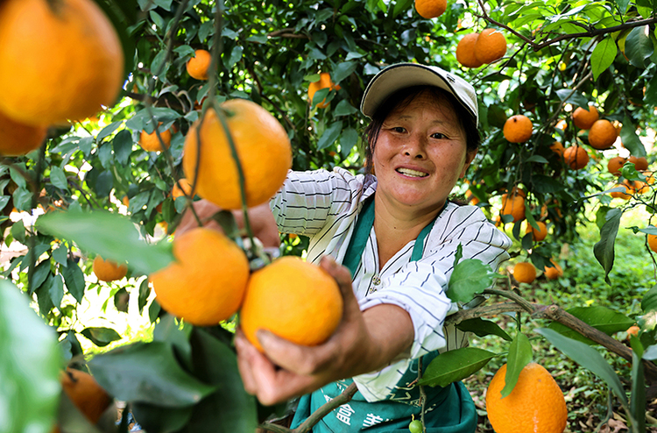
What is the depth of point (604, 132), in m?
1.896
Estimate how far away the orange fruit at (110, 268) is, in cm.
132.0
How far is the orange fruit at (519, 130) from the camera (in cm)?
171.8
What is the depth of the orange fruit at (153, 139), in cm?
132.3
